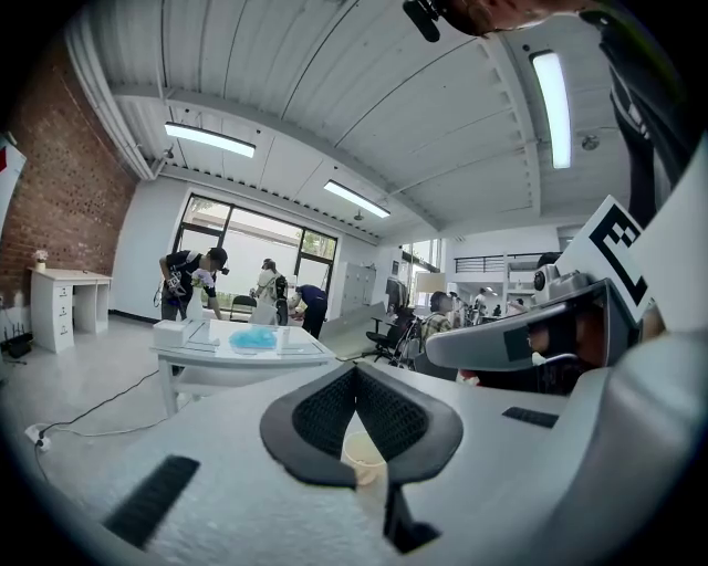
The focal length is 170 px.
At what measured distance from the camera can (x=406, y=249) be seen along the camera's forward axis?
5879 mm

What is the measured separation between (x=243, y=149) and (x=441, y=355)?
2468 mm

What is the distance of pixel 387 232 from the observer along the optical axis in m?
4.41

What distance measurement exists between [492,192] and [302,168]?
2990 millimetres

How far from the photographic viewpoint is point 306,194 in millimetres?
3018

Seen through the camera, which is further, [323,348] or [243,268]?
[243,268]

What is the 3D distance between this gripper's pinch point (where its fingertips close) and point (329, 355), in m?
0.76

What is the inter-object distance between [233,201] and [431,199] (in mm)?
3857

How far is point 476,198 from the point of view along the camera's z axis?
222.2cm

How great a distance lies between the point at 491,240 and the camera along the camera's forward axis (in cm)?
505.6

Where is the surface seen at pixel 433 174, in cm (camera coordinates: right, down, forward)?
(108.4, -145.2, 194.7)

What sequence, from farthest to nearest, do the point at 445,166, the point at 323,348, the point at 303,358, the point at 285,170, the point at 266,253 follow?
the point at 266,253
the point at 285,170
the point at 445,166
the point at 323,348
the point at 303,358

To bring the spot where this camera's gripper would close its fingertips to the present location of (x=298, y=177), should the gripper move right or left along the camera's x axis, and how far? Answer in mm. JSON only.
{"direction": "left", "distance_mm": 953}

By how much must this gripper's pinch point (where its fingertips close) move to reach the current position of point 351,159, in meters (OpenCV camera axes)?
(-0.044, -1.655, 1.839)

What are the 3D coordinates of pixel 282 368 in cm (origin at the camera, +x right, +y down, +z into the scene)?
(-31.0, 38.8, 64.7)

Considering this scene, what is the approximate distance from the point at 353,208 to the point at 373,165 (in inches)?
53.20

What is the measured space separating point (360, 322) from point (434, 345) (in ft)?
12.22

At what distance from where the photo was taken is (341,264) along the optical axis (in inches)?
157.49

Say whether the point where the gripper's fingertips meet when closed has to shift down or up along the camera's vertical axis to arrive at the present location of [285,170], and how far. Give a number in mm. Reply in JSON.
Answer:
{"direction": "up", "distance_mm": 1842}

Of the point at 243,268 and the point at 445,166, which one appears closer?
the point at 445,166

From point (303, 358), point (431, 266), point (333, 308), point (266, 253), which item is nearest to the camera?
point (303, 358)

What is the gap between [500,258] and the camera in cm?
485.4

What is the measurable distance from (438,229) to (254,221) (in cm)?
403.9

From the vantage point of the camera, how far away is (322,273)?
430.3 cm

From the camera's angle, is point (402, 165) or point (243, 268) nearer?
point (402, 165)

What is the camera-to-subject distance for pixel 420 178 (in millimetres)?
2101

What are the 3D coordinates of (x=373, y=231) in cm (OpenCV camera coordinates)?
(53.5, -133.3, 449.6)
